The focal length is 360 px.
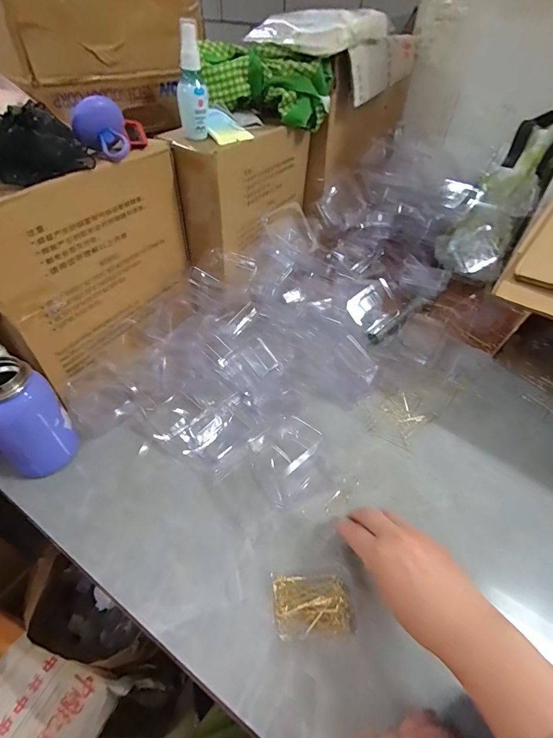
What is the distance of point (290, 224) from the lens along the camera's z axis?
67.8 centimetres

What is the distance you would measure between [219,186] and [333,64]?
30.4 cm

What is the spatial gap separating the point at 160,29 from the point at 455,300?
28.16 inches

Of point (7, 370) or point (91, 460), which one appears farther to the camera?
point (91, 460)

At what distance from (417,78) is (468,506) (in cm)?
92.4

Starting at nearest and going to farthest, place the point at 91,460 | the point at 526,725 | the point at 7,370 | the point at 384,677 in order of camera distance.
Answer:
the point at 526,725 < the point at 384,677 < the point at 7,370 < the point at 91,460

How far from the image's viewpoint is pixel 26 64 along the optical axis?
518 millimetres

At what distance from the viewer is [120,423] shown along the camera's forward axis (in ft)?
1.61

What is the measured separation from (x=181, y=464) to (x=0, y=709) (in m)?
0.43

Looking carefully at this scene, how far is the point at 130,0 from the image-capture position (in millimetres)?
553

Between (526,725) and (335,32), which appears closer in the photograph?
(526,725)

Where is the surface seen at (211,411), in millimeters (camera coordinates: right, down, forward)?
(-90, 58, 500)

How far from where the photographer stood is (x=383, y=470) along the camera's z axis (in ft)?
1.51

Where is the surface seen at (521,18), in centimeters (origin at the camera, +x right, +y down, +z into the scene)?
(45.4, -64.6, 67.1)

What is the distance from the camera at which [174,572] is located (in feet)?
1.22

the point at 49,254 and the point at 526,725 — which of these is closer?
the point at 526,725

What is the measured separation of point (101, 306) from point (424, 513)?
0.49 metres

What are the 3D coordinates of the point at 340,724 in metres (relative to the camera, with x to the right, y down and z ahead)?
(0.052, 0.290, 0.297)

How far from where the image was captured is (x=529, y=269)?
45.0 centimetres

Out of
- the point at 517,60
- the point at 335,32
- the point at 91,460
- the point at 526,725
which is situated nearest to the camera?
the point at 526,725

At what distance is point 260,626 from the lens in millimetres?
341

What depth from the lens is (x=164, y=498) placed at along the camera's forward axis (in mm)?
426

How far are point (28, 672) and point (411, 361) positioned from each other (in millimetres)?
734
